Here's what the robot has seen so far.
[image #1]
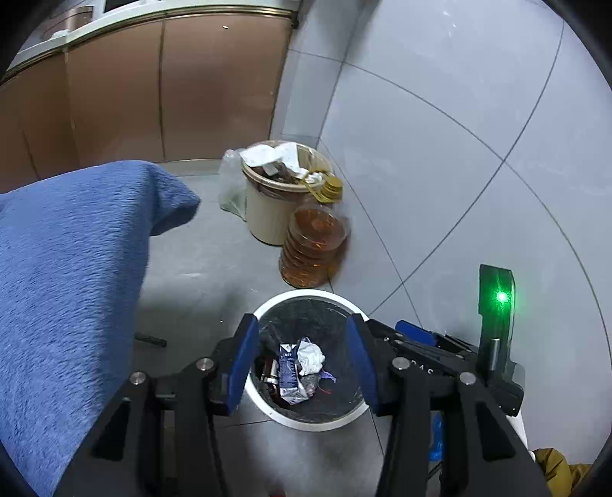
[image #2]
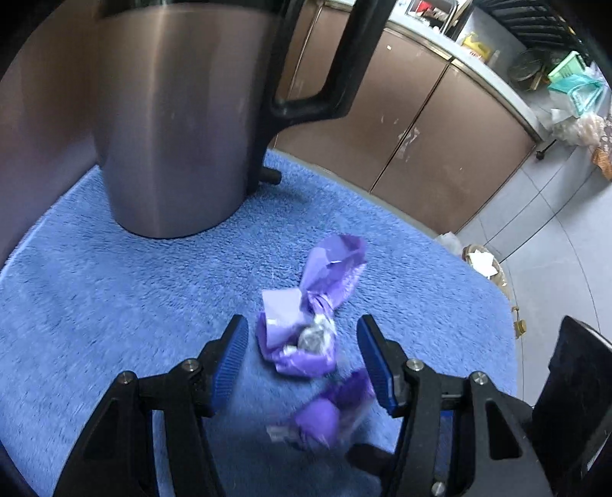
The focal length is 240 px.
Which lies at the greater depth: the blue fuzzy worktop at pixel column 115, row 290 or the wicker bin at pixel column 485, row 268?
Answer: the wicker bin
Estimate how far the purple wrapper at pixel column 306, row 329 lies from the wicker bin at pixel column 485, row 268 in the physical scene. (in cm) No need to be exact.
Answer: 74 centimeters
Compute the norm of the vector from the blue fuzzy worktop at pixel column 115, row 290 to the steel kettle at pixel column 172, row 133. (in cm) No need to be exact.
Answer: 11 centimeters
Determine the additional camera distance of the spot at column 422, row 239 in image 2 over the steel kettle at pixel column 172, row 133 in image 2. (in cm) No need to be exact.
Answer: 15 centimeters
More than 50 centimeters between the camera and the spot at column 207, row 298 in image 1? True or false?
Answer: true
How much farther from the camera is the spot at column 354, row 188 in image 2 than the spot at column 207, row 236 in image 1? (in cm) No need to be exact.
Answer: 16 centimeters
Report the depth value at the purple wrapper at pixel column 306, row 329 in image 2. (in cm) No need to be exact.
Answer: 12 centimeters
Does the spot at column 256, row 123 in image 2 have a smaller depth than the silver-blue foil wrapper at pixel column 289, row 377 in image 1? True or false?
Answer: true
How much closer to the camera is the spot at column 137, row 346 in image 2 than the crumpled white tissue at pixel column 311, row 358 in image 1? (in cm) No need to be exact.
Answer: 36 centimeters
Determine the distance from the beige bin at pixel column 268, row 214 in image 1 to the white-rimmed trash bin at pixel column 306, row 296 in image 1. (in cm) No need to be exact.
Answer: 34 centimeters
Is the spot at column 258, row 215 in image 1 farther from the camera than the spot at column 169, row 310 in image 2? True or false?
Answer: true
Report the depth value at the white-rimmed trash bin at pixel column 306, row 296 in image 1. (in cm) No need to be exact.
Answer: 42 centimeters
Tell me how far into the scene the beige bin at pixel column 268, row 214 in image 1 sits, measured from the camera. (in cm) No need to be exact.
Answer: 67 centimeters
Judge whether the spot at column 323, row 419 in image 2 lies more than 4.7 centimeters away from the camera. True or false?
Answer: true
